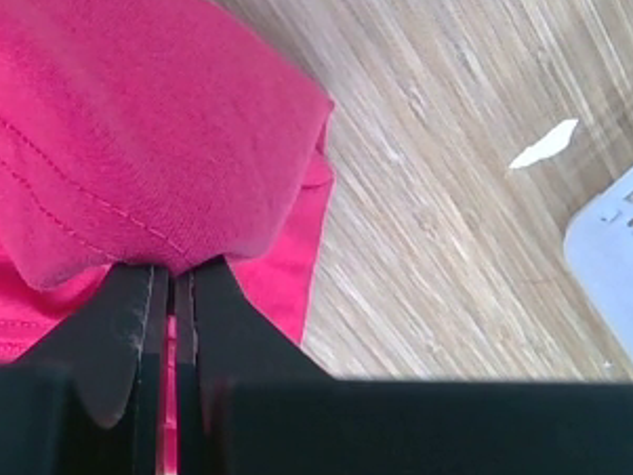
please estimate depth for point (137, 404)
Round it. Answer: About 0.07 m from the camera.
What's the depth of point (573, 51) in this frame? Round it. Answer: It's about 0.30 m away.
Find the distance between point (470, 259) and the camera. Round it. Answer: I'd estimate 0.33 m.
